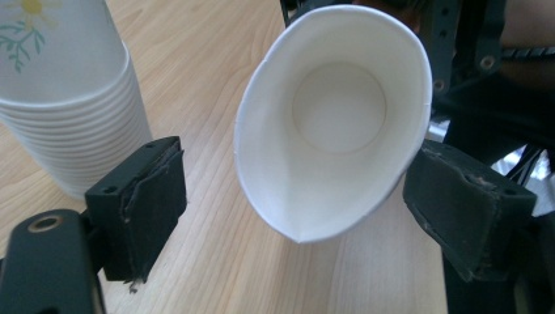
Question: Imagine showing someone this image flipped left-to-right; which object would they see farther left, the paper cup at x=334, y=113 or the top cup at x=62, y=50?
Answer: the paper cup

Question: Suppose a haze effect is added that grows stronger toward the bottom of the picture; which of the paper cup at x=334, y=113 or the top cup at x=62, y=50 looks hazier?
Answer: the paper cup

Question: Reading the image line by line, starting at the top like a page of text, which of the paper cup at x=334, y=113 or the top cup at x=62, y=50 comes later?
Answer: the paper cup

